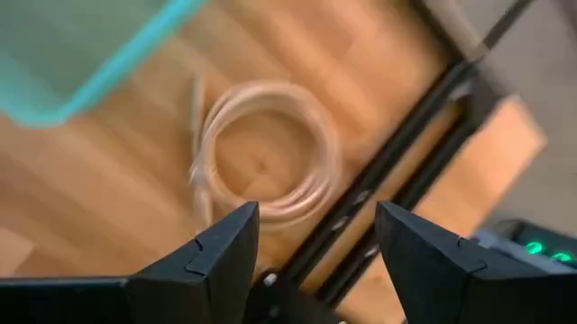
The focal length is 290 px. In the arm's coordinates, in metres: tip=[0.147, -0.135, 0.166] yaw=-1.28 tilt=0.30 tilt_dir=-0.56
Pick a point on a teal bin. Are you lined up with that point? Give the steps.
Teal bin: pixel (77, 41)
Going straight down, the gripper lands at: (261, 152)
Gap right in the picture ≈ -0.148 m
Gap up in the picture ≈ 0.094 m
Picture right, in the arm's axes = (cos(yaw), sin(yaw)) = (cos(-1.28), sin(-1.28)) = (0.287, -0.958)
Picture up, in the arm's axes = (-sin(yaw), cos(yaw)) = (0.958, 0.287)
Move = gap right · picture right + gap up · picture up = -0.148 · (0.287, -0.958) + 0.094 · (0.958, 0.287) = (0.048, 0.169) m
New position = tip + move = (0.147, -0.135) + (0.048, 0.169) = (0.195, 0.034) m
Length of the move = √(0.048² + 0.169²) = 0.176 m
Lined up (within 0.02 m)? 0.176 ≥ 0.02, so no
